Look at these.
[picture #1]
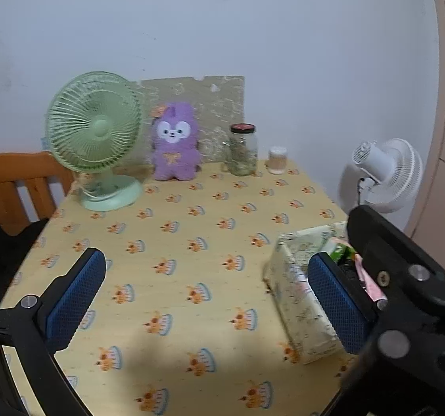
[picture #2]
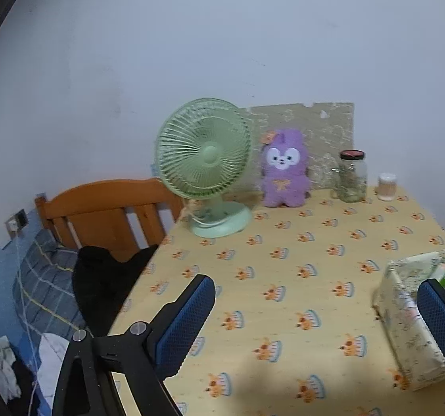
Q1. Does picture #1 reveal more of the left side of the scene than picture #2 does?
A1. no

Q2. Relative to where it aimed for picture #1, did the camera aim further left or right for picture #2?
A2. left

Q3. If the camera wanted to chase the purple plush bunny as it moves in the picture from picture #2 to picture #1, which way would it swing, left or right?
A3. left

